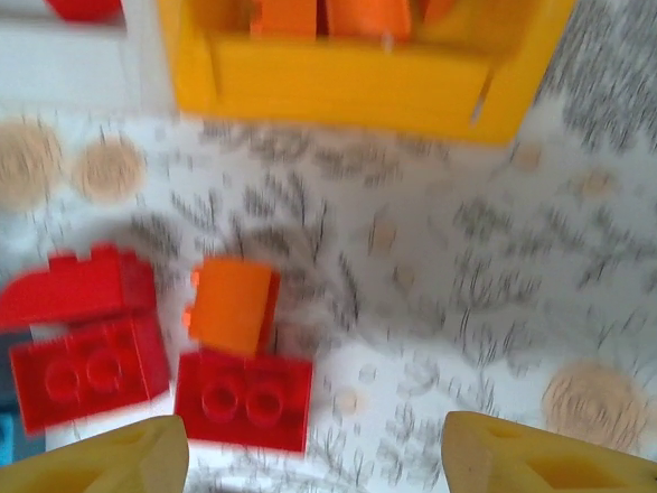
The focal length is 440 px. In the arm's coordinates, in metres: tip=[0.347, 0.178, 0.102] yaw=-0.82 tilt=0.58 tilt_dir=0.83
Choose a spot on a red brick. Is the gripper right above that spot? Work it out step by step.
Red brick: pixel (245, 400)
Where the gripper would land: (323, 386)
Offset right in the picture: about -0.028 m
Offset up in the picture: about -0.002 m
Picture right, in the arm's axes = (cos(yaw), sin(yaw)) = (cos(-0.82), sin(-0.82)) = (0.682, -0.731)
Picture up, in the arm's axes = (-sin(yaw), cos(yaw)) = (0.731, 0.682)
Move = offset right * picture right + offset up * picture up = -0.028 * (0.682, -0.731) + (-0.002) * (0.731, 0.682) = (-0.021, 0.019) m
Goal = tip + move = (0.347, 0.178) + (-0.021, 0.019) = (0.326, 0.197) m
Distance to move = sqrt((-0.021)^2 + 0.019^2) = 0.028 m
Lined up (within 0.02 m)? 0.028 >= 0.02, so no
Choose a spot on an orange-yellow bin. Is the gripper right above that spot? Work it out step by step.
Orange-yellow bin: pixel (352, 83)
Where the gripper would land: (323, 386)
Offset right in the picture: about 0.013 m
Offset up in the picture: about 0.103 m
Picture right, in the arm's axes = (cos(yaw), sin(yaw)) = (cos(-0.82), sin(-0.82)) = (0.682, -0.731)
Picture up, in the arm's axes = (-sin(yaw), cos(yaw)) = (0.731, 0.682)
Move = offset right * picture right + offset up * picture up = 0.013 * (0.682, -0.731) + 0.103 * (0.731, 0.682) = (0.084, 0.061) m
Goal = tip + move = (0.347, 0.178) + (0.084, 0.061) = (0.431, 0.239) m
Distance to move = sqrt(0.084^2 + 0.061^2) = 0.104 m
Lined up (within 0.02 m)? 0.104 >= 0.02, so no
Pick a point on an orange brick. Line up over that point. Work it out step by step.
Orange brick: pixel (234, 305)
Where the gripper would land: (323, 386)
Offset right in the picture: about -0.030 m
Offset up in the picture: about 0.031 m
Picture right, in the arm's axes = (cos(yaw), sin(yaw)) = (cos(-0.82), sin(-0.82)) = (0.682, -0.731)
Picture up, in the arm's axes = (-sin(yaw), cos(yaw)) = (0.731, 0.682)
Move = offset right * picture right + offset up * picture up = -0.030 * (0.682, -0.731) + 0.031 * (0.731, 0.682) = (0.002, 0.043) m
Goal = tip + move = (0.347, 0.178) + (0.002, 0.043) = (0.349, 0.221) m
Distance to move = sqrt(0.002^2 + 0.043^2) = 0.043 m
Lined up to begin with (within 0.02 m)? 0.043 >= 0.02, so no
